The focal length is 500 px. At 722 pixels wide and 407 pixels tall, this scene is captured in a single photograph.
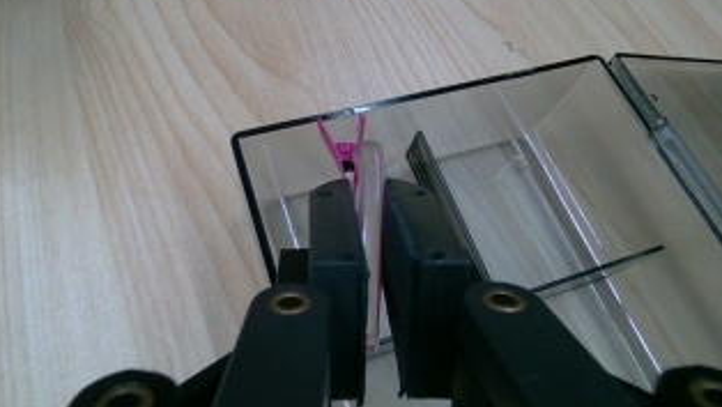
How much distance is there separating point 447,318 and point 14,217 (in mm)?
154

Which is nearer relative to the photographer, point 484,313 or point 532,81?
point 484,313

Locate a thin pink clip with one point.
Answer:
[346,148]

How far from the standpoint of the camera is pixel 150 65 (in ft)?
0.633

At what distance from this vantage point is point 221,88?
0.194 meters

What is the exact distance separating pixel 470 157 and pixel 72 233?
14.7 cm

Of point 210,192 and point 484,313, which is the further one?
point 210,192

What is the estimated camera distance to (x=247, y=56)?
0.202 m

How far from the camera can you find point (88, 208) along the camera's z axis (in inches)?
6.52

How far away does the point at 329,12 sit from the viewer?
8.63 inches

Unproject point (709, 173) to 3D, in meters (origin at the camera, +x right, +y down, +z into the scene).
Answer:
(0.141, -0.012, 0.211)

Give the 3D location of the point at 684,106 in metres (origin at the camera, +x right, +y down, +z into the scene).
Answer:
(0.137, -0.041, 0.220)

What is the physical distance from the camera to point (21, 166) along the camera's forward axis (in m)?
0.167

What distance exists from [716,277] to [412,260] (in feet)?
0.413

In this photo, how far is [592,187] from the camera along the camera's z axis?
0.659ft

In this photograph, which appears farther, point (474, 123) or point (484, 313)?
point (474, 123)

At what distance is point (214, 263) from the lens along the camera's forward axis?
16.5cm
